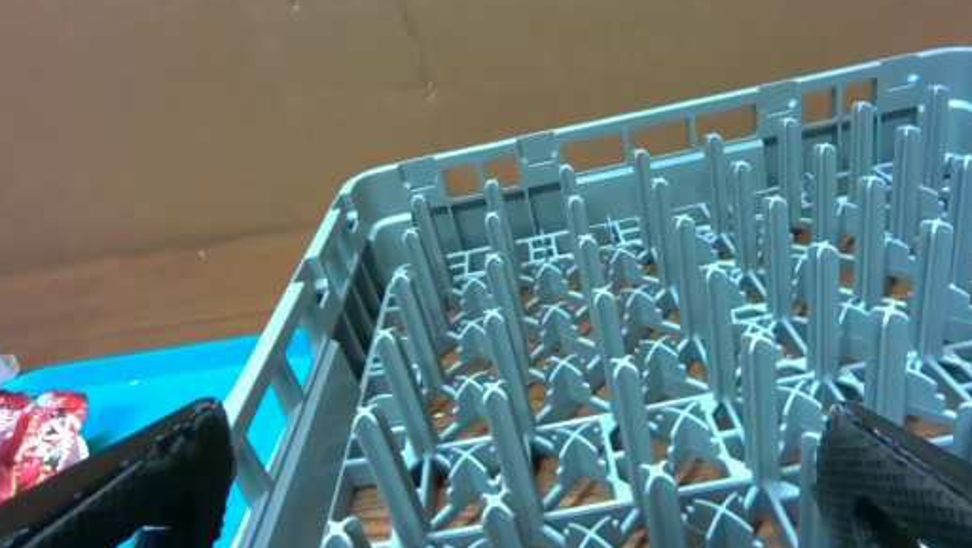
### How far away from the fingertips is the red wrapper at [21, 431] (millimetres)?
414 mm.

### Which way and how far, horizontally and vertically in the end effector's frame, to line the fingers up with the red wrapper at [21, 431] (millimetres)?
Left 301 mm; down 201 mm.

